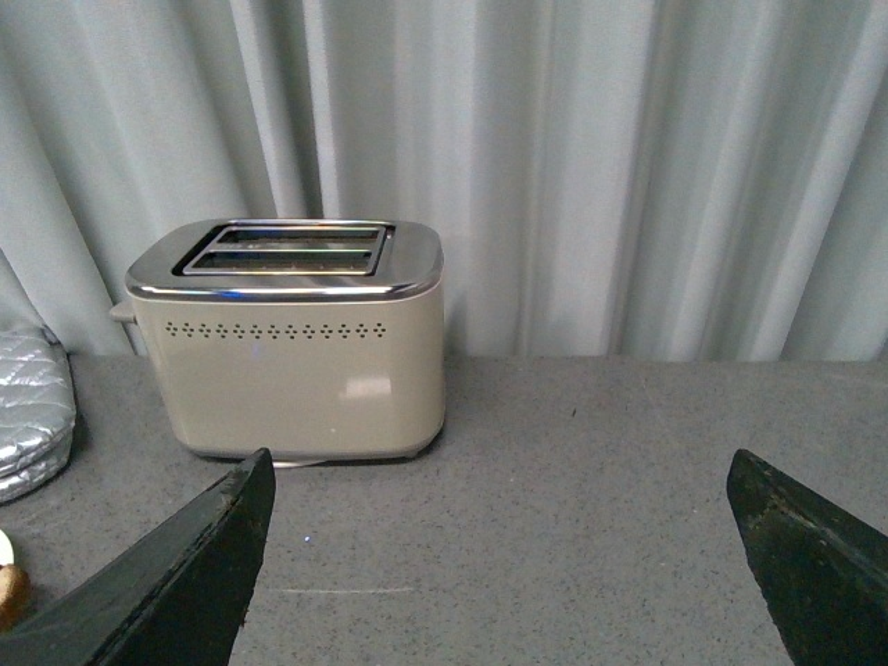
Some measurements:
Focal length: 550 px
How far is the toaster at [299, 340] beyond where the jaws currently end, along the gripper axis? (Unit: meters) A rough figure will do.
0.29 m
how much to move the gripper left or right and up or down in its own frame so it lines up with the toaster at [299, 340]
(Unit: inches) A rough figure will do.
5 in left; 6 in down
